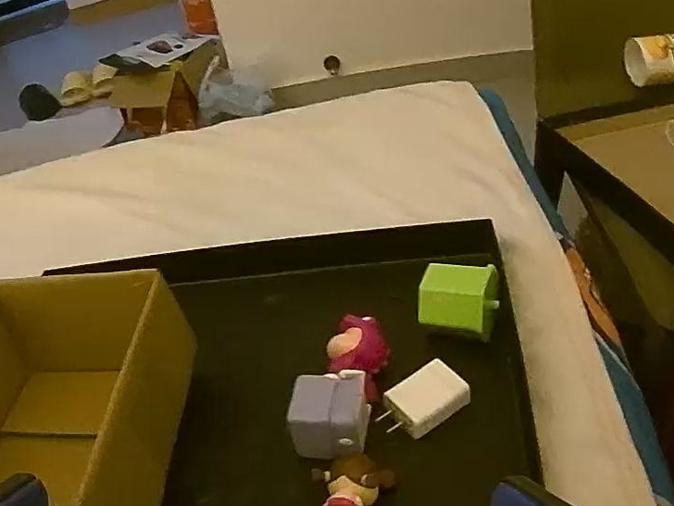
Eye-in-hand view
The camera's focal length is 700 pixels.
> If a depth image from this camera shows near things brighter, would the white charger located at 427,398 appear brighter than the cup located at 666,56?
Yes.
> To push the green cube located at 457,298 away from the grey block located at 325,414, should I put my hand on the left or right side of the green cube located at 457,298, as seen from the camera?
Left.
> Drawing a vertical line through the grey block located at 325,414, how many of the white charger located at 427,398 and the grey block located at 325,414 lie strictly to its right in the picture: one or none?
One.
